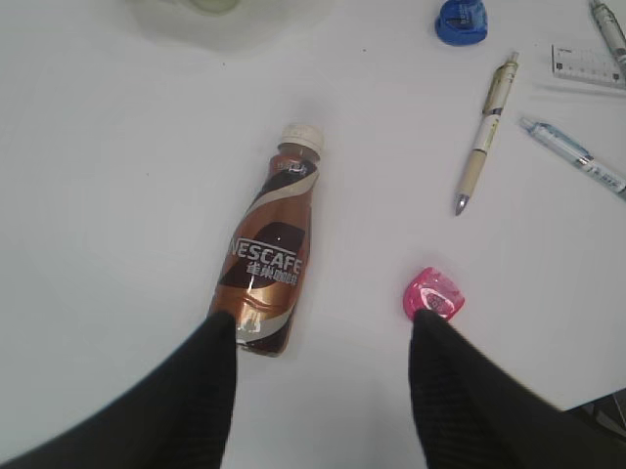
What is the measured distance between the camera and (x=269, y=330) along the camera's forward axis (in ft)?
0.999

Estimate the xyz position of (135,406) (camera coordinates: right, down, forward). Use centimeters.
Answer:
(-2.8, 3.0, 7.7)

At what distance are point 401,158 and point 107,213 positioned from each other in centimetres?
23.4

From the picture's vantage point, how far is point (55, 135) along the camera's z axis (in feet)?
1.270

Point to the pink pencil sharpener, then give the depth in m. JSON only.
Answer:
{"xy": [435, 296], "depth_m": 0.347}

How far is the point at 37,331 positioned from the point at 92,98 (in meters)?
0.186

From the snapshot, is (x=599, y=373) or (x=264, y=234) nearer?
(x=264, y=234)

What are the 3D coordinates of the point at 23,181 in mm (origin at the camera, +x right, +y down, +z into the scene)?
(-226, -29, 379)

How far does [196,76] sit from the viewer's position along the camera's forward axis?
0.398 meters

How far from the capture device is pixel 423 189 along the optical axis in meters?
0.380

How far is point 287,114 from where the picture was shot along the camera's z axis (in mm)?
392

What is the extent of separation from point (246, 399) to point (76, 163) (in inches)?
8.84

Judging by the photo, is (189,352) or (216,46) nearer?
(189,352)

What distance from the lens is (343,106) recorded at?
39.4cm

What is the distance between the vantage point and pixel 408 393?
349mm

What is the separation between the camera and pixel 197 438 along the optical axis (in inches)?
3.46

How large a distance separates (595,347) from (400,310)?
0.471 ft

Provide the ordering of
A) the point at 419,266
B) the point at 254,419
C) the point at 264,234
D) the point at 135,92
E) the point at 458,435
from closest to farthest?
the point at 458,435 < the point at 264,234 < the point at 254,419 < the point at 419,266 < the point at 135,92
